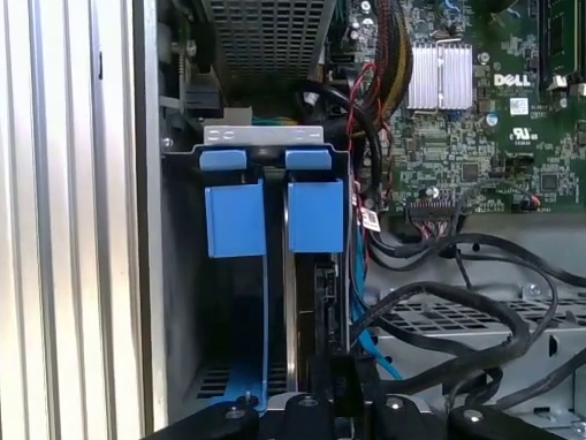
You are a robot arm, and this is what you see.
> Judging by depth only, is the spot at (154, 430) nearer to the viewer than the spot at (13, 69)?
Yes.
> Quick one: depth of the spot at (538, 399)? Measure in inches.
9.1 inches.
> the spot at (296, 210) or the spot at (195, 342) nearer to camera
The spot at (296, 210).
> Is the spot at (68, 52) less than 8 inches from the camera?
No.
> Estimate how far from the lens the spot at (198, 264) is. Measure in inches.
9.2 inches.
